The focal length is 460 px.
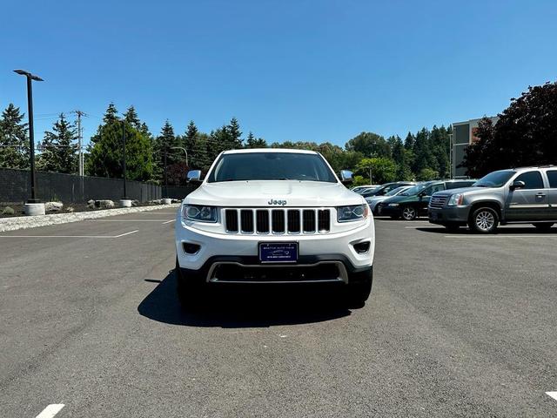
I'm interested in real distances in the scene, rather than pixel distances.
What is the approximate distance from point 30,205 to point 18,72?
206 inches

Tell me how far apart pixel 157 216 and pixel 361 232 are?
71.2 ft

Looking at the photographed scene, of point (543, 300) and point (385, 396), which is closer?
point (385, 396)

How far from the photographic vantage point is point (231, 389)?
300 centimetres

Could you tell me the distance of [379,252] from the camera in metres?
9.31

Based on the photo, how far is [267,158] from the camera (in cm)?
625

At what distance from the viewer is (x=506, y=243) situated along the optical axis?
35.2 feet

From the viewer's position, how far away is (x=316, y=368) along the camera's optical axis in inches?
132

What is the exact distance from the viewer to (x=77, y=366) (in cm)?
340

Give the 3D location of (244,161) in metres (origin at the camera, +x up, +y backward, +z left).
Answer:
(0.63, -6.13, 0.46)

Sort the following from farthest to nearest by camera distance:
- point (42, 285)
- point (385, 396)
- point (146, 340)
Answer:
point (42, 285), point (146, 340), point (385, 396)

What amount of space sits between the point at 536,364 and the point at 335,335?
61.2 inches

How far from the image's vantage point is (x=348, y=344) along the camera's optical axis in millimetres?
3844

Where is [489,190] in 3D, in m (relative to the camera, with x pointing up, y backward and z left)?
(0.52, -12.78, -5.87)

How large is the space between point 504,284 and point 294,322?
3.36 metres

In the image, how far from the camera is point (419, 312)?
4.82 metres

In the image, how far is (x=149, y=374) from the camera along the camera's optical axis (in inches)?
128

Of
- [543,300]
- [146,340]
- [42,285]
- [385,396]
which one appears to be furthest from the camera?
[42,285]

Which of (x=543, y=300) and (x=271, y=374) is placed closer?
(x=271, y=374)

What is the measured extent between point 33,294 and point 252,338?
3312mm

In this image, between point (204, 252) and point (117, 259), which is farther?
point (117, 259)

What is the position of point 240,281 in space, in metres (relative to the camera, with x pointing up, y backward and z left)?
(-0.67, -4.21, 0.35)

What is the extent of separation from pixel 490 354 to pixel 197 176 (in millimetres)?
4169
